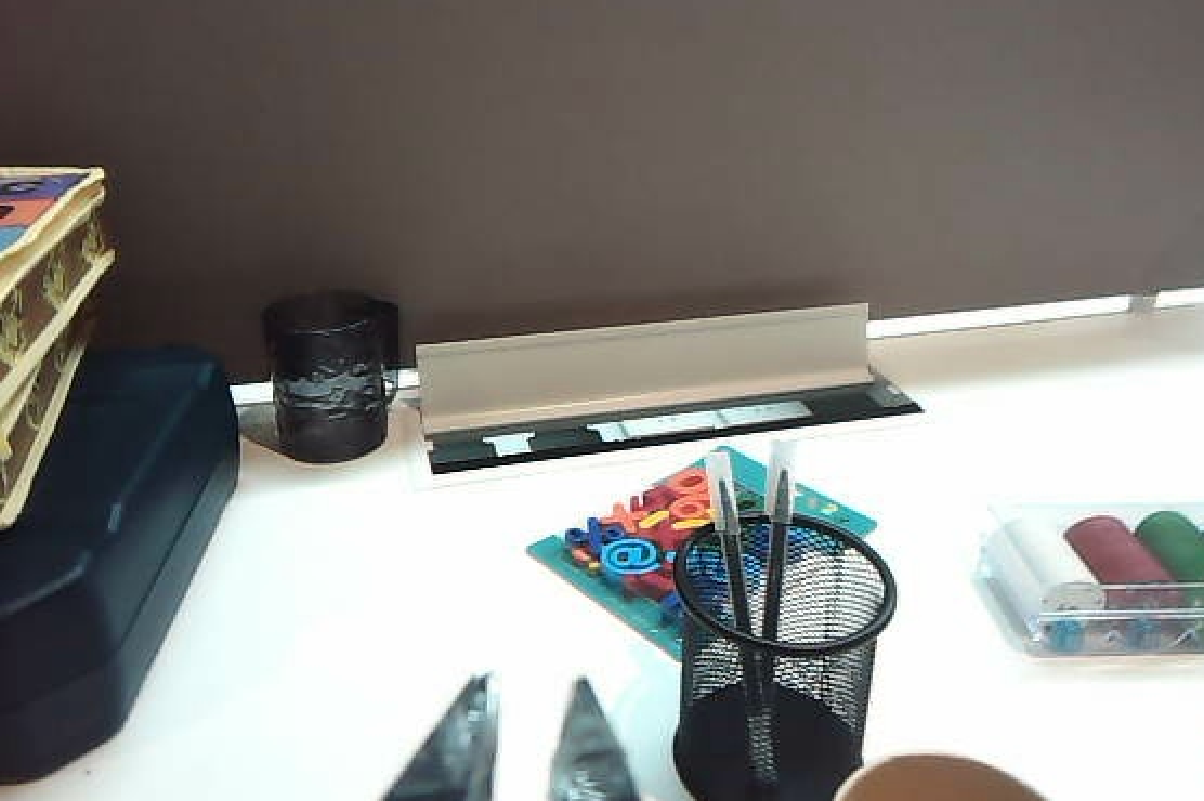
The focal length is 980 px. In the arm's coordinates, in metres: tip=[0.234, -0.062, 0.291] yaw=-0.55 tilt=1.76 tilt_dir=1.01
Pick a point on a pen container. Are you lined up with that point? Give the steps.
Pen container: pixel (778, 670)
Spot straight below the gripper: below the image
Gap right in the image ≈ 0.059 m
Gap up in the image ≈ 0.233 m
Image right, in the arm's axes = (cos(yaw), sin(yaw)) = (cos(-0.55), sin(-0.55)) = (0.853, -0.523)
Image up, in the arm's axes = (-sin(yaw), cos(yaw)) = (0.523, 0.853)
Move = gap right × image right + gap up × image up = 0.059 × (0.853, -0.523) + 0.233 × (0.523, 0.853) = (0.172, 0.168) m
New position = tip + move = (0.234, -0.062) + (0.172, 0.168) = (0.406, 0.106) m
Length of the move = √(0.172² + 0.168²) = 0.240 m
Lined up (within 0.02 m)? 0.240 ≥ 0.02, so no
